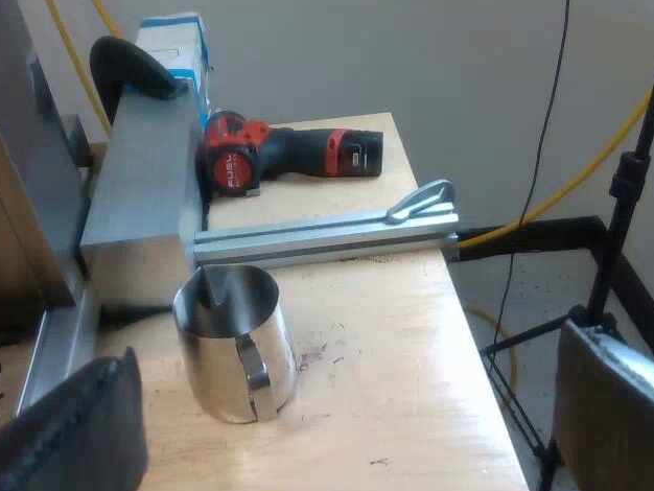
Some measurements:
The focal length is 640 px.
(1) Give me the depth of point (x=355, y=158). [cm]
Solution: 66.7 cm
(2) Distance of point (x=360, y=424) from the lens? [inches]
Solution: 17.7 in
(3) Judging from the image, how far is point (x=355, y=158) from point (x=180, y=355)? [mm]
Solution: 280 mm
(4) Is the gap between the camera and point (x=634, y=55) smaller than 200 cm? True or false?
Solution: true
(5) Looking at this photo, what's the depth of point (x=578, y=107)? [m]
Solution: 1.375 m
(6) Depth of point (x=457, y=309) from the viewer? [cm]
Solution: 53.0 cm
